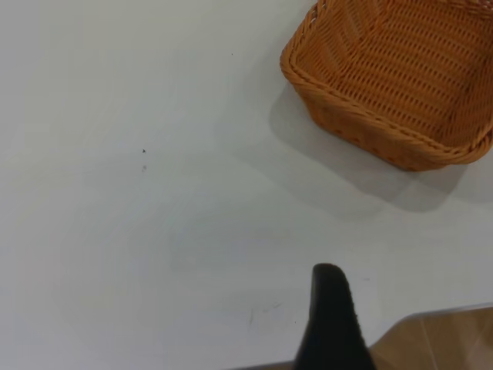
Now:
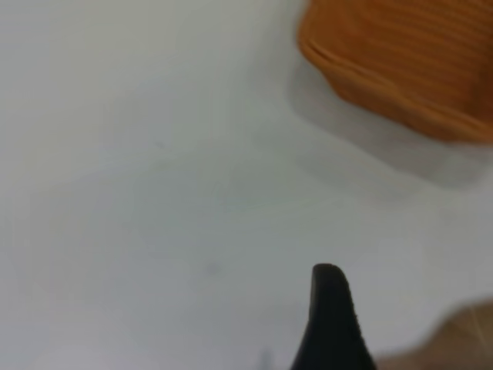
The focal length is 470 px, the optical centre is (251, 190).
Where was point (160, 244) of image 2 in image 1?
[145, 239]
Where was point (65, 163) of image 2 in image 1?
[66, 160]
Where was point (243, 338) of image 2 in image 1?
[214, 332]
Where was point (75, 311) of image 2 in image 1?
[55, 293]
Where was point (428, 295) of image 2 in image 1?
[393, 306]
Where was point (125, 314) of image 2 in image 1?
[103, 301]
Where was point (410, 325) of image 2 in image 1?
[374, 332]
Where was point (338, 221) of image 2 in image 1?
[314, 232]
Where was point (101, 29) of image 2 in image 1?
[115, 50]
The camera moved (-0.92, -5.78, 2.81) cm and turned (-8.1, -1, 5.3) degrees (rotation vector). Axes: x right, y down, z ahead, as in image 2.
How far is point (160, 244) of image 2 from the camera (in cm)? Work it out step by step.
Match in image 1: (145, 239)
Lens distortion: small
With the camera's turn undone = (145, 239) rotated by (8.1, 1, -5.3) degrees = (156, 182)
Parallax in y = 182 - 244 = -62 px
Pixels from centre = 182 - 190 = -8 px
Depth = (focal length * move down - pixels from centre * move ahead) / parallax = (470 * (-5.78) - (-8) * 2.81) / (-62) = (-2716.6 - (-22.48)) / (-62) = -2694.12 / (-62) = 43.5 cm
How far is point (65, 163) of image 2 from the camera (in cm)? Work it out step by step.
Match in image 1: (66, 160)
Lens distortion: small
With the camera's turn undone = (66, 160) rotated by (8.1, 1, -5.3) degrees = (67, 110)
Parallax in y = 110 - 163 = -53 px
Pixels from centre = 110 - 190 = -80 px
Depth = (focal length * move down - pixels from centre * move ahead) / parallax = (470 * (-5.78) - (-80) * 2.81) / (-53) = (-2716.6 - (-224.8)) / (-53) = -2491.8 / (-53) = 47.0 cm
